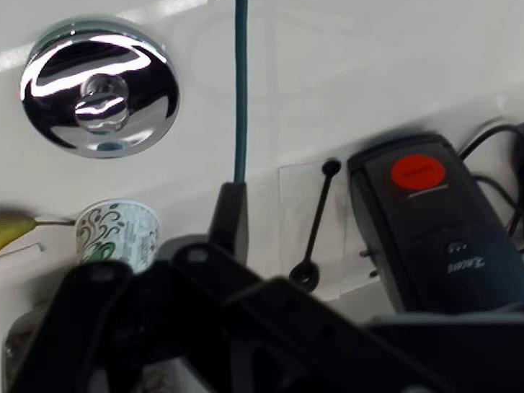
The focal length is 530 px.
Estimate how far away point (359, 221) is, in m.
0.590
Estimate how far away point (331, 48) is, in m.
0.497
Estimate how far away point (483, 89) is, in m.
0.571
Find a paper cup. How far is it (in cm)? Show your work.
Pixel: (117, 228)
Opposite edges: (76, 226), (158, 240)
Apparent span = √((158 - 76)² + (240 - 226)²) = 83 px
True span ≈ 8.0 cm
Depth = focal length × true span / apparent span = 530 × 8.0 / 83 = 51.1 cm
